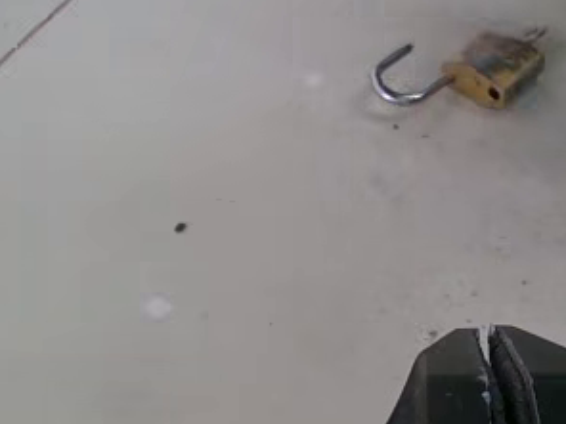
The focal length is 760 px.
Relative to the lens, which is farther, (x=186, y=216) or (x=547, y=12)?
(x=547, y=12)

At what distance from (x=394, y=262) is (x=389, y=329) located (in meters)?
0.021

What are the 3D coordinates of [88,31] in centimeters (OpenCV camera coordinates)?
(-6.4, -6.0, 27.8)

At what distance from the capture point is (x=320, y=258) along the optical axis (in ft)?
0.644

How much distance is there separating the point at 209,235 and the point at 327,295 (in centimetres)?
3.7

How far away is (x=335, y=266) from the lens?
0.637 ft

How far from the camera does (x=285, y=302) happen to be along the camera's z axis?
0.188 metres

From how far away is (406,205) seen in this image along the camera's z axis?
20.5cm

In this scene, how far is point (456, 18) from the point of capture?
0.849 ft

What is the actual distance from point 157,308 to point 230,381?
2.9 centimetres

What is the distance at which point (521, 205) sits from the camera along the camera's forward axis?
200mm

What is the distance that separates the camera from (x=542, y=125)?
0.219 metres

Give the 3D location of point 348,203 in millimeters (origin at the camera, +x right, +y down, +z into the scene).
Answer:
(18, -2, 208)

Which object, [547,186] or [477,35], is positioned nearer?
[547,186]

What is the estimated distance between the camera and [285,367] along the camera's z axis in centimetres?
17.5

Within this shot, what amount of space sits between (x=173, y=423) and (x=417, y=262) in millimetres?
71
